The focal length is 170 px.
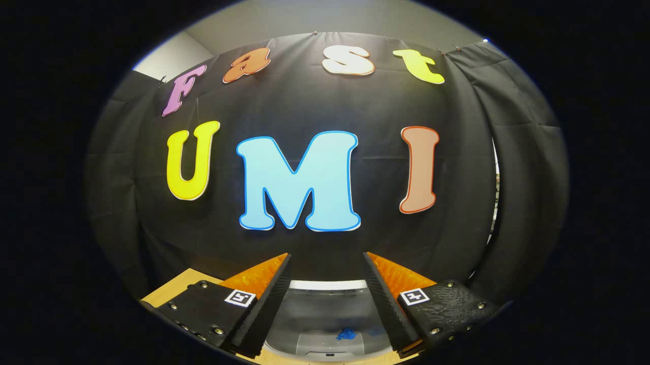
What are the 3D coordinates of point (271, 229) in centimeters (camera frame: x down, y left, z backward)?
(13.5, 15.6, -42.7)

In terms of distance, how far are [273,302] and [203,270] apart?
739mm

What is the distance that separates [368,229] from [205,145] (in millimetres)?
586

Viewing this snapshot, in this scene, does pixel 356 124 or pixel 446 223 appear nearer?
pixel 356 124

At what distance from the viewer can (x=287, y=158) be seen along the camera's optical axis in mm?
404

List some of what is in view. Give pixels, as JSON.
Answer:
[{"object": "bin", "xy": [325, 314]}]

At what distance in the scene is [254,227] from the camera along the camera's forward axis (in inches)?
16.69

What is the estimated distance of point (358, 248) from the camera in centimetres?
44.3

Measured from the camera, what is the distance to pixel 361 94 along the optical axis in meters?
0.40

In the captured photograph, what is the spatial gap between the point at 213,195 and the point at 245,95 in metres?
0.39

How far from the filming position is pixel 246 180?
41.1cm

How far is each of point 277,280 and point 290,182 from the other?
1.070 feet

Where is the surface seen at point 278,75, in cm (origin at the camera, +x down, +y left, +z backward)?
(-42.2, 16.3, -39.6)

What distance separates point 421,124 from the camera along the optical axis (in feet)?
1.30

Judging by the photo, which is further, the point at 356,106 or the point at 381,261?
the point at 356,106

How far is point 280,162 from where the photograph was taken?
402 millimetres

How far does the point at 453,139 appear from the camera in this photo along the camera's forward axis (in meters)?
0.40

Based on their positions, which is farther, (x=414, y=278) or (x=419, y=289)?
(x=414, y=278)
